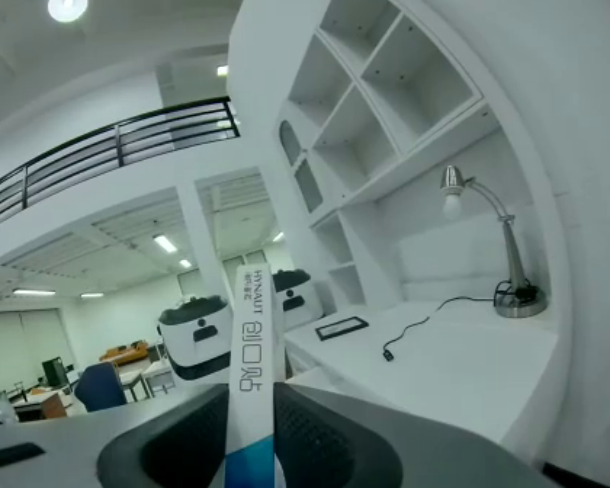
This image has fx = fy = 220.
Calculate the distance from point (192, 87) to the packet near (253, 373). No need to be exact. roughly 500 centimeters
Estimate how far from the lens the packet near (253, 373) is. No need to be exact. roughly 9 centimeters
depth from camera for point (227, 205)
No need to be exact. roughly 341 centimeters
